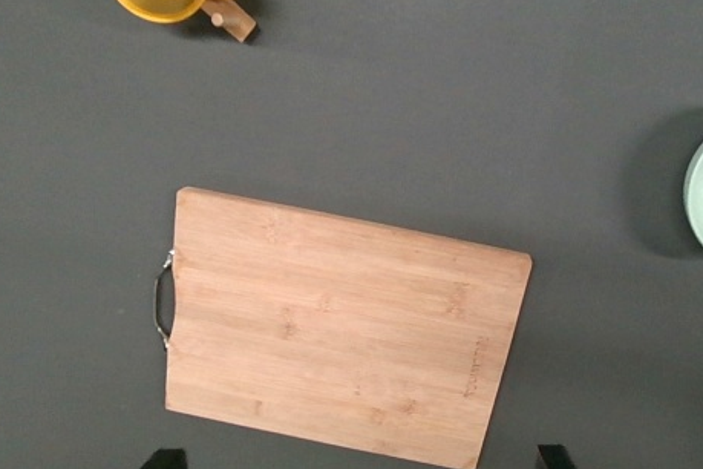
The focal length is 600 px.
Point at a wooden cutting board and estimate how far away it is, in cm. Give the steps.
Pixel: (330, 330)
Opposite edges: (176, 298), (505, 364)
Apparent span = sqrt((505 - 176)^2 + (364 - 298)^2) = 336 px
Physical span: about 32.8 cm
Depth = focal length * physical span / apparent span = 600 * 32.8 / 336 = 58.6 cm
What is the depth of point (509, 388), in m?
0.594
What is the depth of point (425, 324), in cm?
56.8
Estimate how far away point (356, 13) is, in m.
0.498
